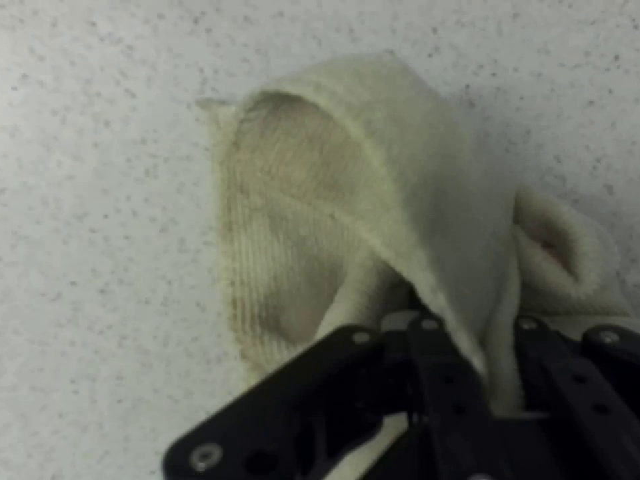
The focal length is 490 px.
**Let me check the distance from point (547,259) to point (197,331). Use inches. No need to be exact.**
approx 5 in

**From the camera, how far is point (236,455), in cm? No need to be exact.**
Roughly 9 cm from the viewpoint.

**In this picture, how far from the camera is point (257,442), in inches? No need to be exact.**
3 in or so.

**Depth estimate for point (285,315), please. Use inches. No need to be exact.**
Looks like 7 in.

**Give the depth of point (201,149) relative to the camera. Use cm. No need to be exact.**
I'd estimate 16 cm.

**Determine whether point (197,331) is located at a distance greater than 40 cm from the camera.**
no

